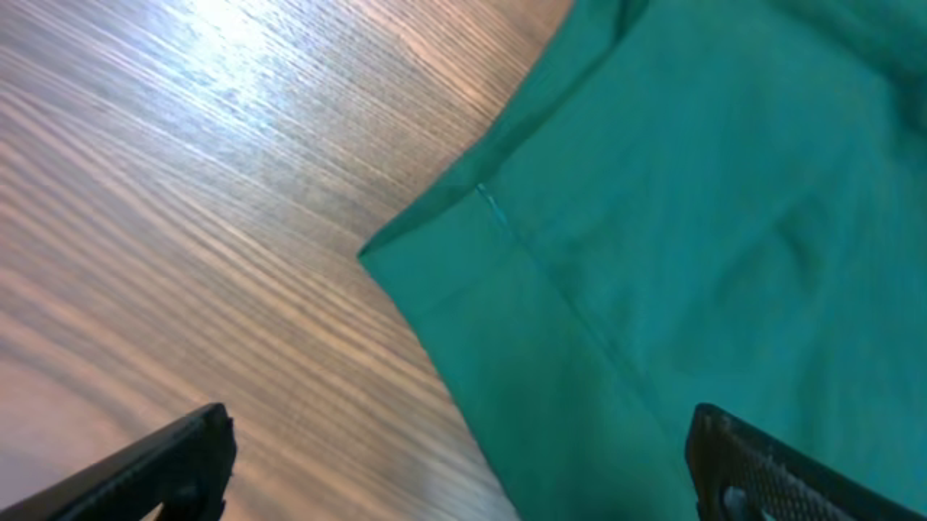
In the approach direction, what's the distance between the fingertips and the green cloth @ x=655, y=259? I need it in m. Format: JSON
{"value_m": 0.174}
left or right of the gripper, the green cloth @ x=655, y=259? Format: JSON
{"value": "right"}
